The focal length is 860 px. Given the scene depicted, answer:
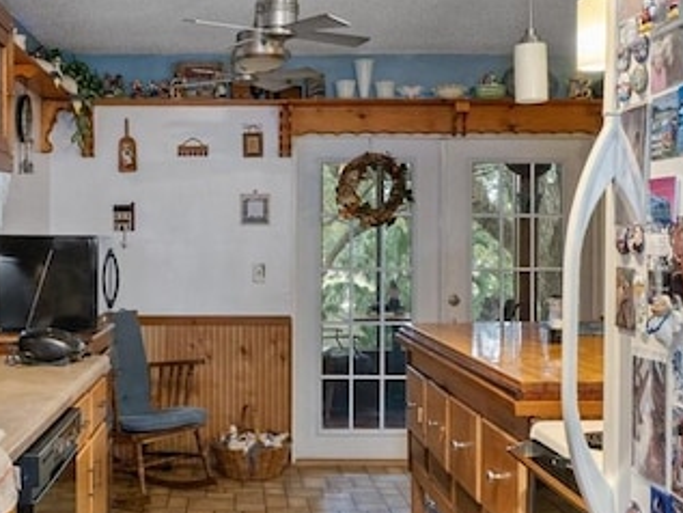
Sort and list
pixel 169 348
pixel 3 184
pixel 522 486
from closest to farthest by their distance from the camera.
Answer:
pixel 522 486, pixel 3 184, pixel 169 348

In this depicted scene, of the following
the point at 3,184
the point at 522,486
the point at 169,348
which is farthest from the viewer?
the point at 169,348

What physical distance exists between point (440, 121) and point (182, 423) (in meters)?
2.40

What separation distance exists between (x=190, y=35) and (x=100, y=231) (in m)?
1.29

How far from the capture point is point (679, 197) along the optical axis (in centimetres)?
114

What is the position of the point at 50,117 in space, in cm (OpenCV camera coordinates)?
(-170, -82, 490)

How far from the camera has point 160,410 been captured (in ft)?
14.9

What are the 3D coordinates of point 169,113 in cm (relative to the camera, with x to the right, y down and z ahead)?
(-105, -87, 517)

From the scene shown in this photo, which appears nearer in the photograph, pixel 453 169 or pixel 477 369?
pixel 477 369

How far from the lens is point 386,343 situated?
17.6ft

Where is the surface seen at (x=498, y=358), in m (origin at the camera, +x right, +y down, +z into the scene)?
(0.43, 0.28, 2.45)

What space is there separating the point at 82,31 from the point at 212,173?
3.73 ft

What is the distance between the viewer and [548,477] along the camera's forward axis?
1789 mm

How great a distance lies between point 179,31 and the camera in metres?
4.67

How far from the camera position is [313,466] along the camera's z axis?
205 inches

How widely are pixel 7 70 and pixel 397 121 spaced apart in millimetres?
2618

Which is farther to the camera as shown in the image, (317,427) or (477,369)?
(317,427)

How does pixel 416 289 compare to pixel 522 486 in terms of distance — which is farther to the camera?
pixel 416 289

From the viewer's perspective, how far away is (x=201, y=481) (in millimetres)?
4622

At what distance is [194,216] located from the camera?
205 inches

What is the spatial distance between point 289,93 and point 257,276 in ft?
3.68

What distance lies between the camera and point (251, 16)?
14.2 feet

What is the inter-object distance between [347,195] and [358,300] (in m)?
0.65
